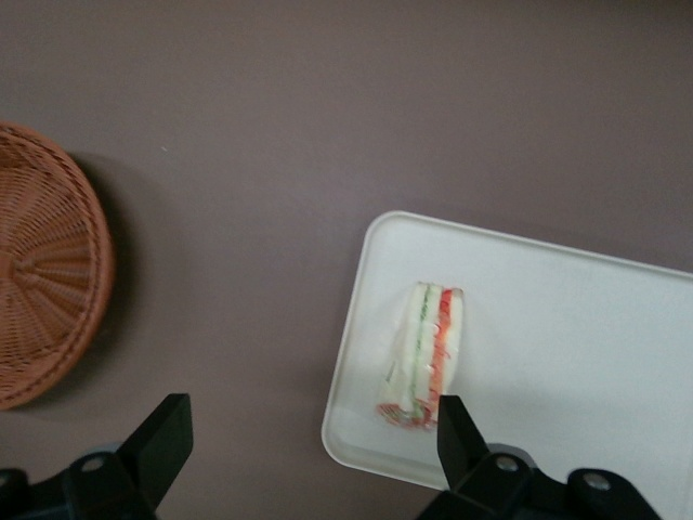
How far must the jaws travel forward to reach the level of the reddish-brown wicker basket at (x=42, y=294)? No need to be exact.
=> Still 11 inches.
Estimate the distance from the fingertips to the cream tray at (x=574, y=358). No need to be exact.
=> Looks like 14 inches.
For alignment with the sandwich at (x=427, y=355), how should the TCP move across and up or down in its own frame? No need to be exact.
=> The sideways and vertical offset from the gripper's axis to the sandwich at (x=427, y=355) is 3 inches to the right and 3 inches down.
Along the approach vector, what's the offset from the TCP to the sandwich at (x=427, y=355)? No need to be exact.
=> About 9 inches along the axis.
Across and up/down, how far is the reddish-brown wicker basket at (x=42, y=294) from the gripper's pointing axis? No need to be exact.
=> Move 12 inches to the left and 1 inch down.
